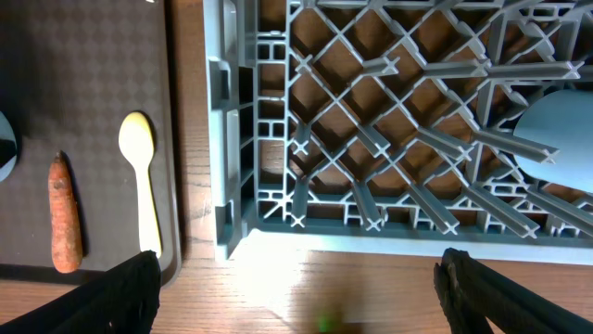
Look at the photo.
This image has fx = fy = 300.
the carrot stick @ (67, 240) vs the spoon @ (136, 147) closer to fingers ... The spoon.
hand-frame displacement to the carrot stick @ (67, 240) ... 237 mm left, then 129 mm down, then 176 mm forward.
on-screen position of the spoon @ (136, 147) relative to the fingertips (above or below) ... Above.
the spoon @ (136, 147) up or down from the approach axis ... Down.
